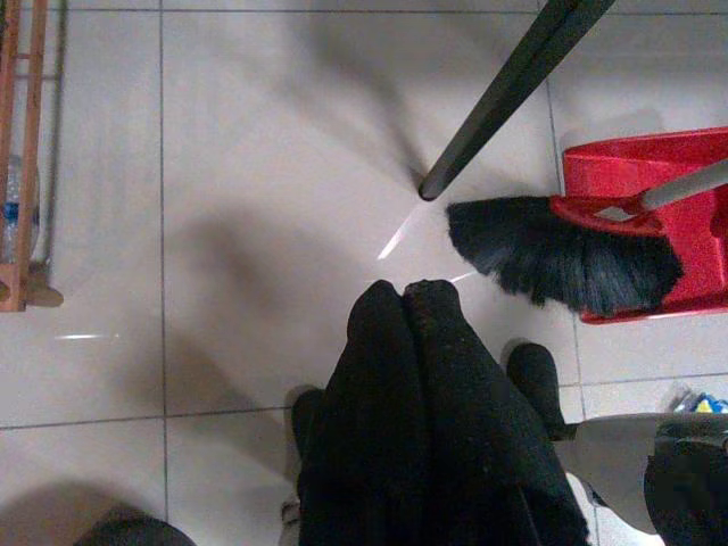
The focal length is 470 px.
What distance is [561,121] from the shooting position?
26.02 inches

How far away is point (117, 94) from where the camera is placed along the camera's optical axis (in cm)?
61.1

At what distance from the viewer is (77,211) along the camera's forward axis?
1.950ft

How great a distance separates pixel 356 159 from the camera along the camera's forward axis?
24.94 inches

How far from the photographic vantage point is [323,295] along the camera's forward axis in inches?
24.30

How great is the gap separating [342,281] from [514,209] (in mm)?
256

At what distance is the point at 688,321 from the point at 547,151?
316 mm

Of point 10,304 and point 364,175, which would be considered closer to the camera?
point 10,304

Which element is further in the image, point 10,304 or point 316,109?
point 316,109

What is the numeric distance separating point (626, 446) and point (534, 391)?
23.1 cm

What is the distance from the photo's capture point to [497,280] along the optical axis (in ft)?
2.094

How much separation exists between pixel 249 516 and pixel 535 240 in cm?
52.7

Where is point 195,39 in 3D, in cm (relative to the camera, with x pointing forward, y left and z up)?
(62.6, 23.5, 31.5)

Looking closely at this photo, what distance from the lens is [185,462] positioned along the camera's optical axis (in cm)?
58.5

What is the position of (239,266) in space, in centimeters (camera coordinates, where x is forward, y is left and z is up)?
(61.1, 17.0, 0.4)

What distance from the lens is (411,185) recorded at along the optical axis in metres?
0.636

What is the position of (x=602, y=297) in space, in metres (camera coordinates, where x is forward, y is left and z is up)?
(0.648, -0.333, -0.039)

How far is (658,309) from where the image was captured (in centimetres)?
64.5

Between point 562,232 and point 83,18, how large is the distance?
0.708 meters

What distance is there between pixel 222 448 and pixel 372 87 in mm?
526
